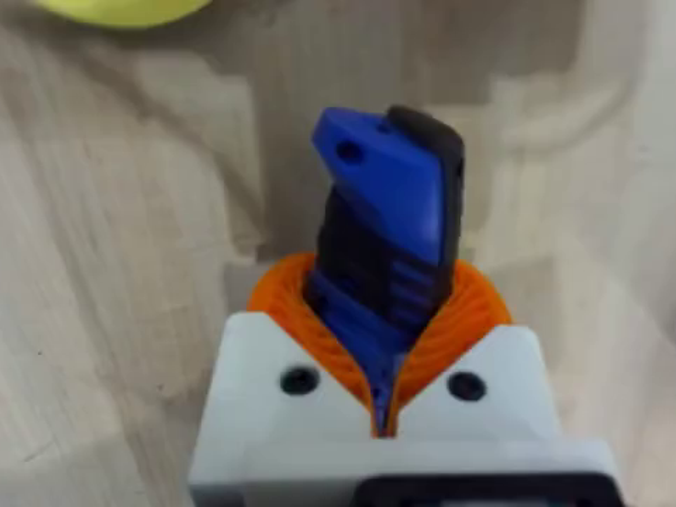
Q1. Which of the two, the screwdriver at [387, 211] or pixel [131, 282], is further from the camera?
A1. pixel [131, 282]

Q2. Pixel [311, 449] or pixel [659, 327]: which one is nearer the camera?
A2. pixel [311, 449]

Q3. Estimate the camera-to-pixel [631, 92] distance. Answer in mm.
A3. 199 mm

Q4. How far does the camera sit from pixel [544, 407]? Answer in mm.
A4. 117 mm

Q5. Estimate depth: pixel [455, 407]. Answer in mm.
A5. 118 mm

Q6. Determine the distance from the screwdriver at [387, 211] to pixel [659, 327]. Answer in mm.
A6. 183 mm

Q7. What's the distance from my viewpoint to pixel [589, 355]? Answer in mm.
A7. 253 mm

